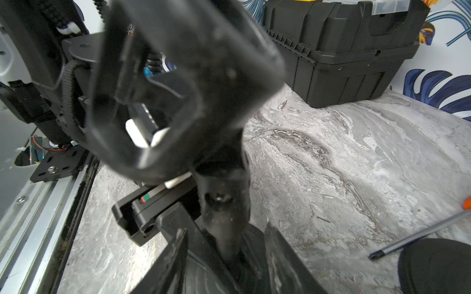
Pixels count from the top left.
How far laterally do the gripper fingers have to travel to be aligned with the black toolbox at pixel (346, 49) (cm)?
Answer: 22.1 cm right
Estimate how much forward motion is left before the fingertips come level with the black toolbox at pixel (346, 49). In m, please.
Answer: 0.293 m
